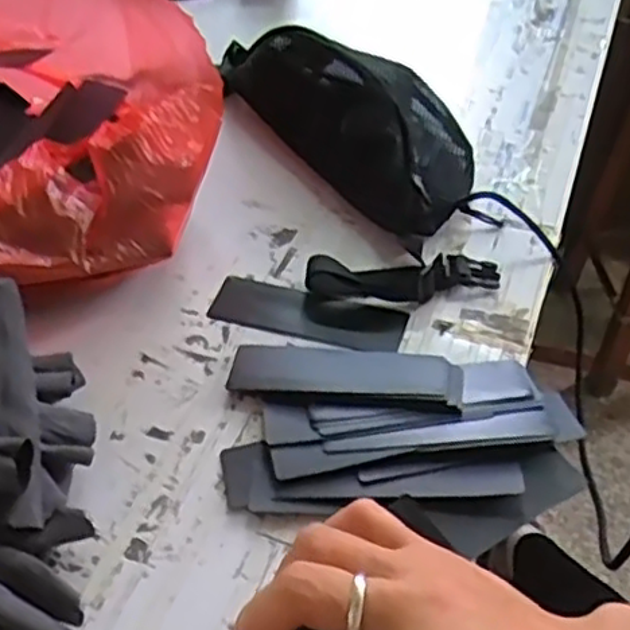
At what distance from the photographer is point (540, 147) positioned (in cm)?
75.5

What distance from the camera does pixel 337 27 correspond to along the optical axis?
0.911 metres

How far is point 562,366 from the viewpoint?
154.8cm

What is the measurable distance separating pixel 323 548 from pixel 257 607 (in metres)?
0.032

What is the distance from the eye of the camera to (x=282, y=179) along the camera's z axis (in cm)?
72.4

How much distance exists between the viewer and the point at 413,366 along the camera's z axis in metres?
0.568

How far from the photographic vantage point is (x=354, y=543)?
297 millimetres

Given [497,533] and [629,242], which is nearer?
[497,533]

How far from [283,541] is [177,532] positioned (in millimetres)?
67

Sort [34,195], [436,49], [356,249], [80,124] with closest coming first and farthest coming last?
1. [34,195]
2. [356,249]
3. [80,124]
4. [436,49]

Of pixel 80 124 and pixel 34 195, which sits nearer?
pixel 34 195

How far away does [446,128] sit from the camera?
73.7 cm

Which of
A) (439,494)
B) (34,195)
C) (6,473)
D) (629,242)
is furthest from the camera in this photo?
(629,242)

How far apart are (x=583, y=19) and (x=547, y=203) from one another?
326mm

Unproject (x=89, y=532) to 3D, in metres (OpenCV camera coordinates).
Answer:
(-0.136, 0.132, 0.490)

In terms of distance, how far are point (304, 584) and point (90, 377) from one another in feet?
1.147

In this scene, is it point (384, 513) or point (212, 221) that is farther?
point (212, 221)

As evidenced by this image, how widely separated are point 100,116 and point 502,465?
492 millimetres

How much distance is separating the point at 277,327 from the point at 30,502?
0.222m

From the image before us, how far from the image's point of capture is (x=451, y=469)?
51.3cm

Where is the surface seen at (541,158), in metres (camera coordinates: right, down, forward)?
(0.207, -0.143, 0.743)

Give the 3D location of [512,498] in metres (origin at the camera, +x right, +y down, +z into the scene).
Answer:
(0.121, 0.113, 0.500)

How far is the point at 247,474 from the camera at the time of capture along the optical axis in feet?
1.712
